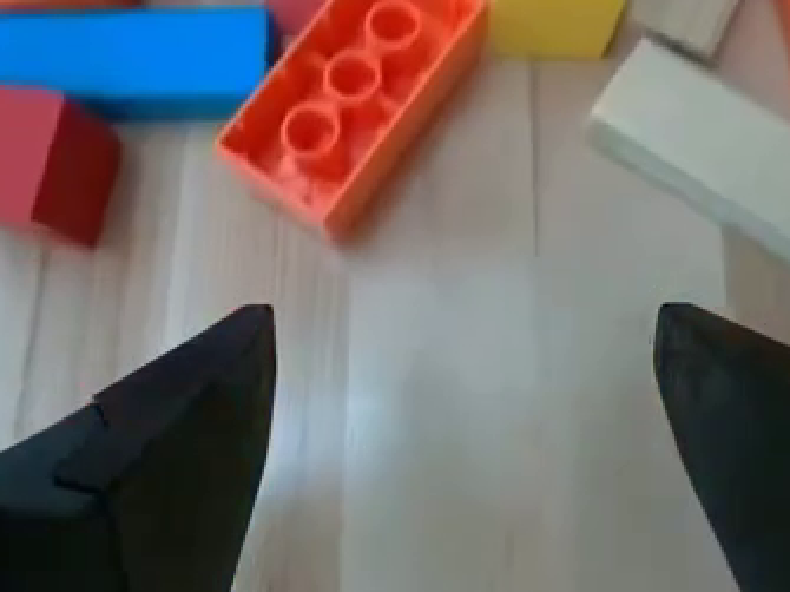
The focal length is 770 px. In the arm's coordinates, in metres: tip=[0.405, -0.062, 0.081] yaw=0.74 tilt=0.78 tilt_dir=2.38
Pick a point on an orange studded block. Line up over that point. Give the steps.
Orange studded block: pixel (350, 86)
Spot straight below the gripper: (462, 417)
Gap right in the picture: about -0.023 m
Gap up in the picture: about 0.073 m
Picture right, in the arm's axes = (cos(yaw), sin(yaw)) = (cos(0.74), sin(0.74)) = (0.738, 0.674)
Picture up, in the arm's axes = (-sin(yaw), cos(yaw)) = (-0.674, 0.738)
Move = gap right * picture right + gap up * picture up = -0.023 * (0.738, 0.674) + 0.073 * (-0.674, 0.738) = (-0.066, 0.038) m
Target = tip + move = (0.405, -0.062) + (-0.066, 0.038) = (0.339, -0.024) m
Distance to move = sqrt((-0.066)^2 + 0.038^2) = 0.076 m
Already lined up (within 0.02 m)? 0.076 >= 0.02, so no
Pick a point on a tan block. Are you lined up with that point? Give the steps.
Tan block: pixel (760, 204)
Spot straight below the gripper: (462, 417)
Gap right in the picture: about 0.066 m
Gap up in the picture: about 0.041 m
Picture right, in the arm's axes = (cos(yaw), sin(yaw)) = (cos(0.74), sin(0.74)) = (0.738, 0.674)
Picture up, in the arm's axes = (-sin(yaw), cos(yaw)) = (-0.674, 0.738)
Move = gap right * picture right + gap up * picture up = 0.066 * (0.738, 0.674) + 0.041 * (-0.674, 0.738) = (0.021, 0.075) m
Target = tip + move = (0.405, -0.062) + (0.021, 0.075) = (0.426, 0.013) m
Distance to move = sqrt(0.021^2 + 0.075^2) = 0.078 m
Lined up (within 0.02 m)? 0.078 >= 0.02, so no
